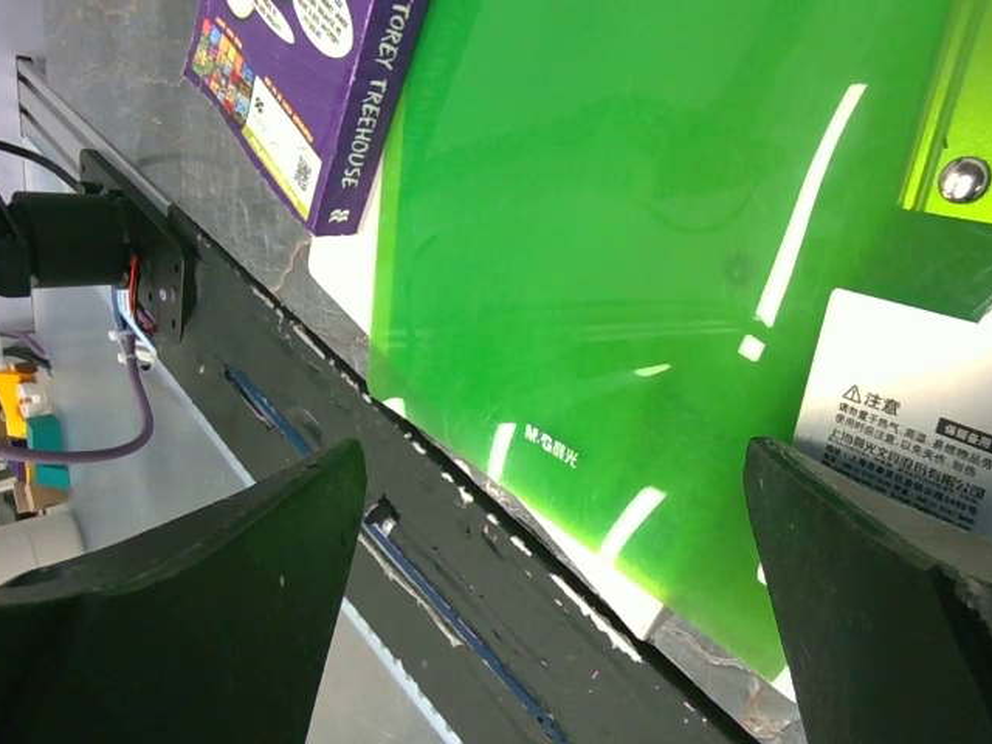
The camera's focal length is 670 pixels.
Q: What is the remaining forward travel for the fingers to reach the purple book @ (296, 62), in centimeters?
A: 17.7 cm
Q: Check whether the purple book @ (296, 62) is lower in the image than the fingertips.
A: no
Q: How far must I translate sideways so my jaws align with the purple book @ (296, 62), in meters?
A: left 0.102 m
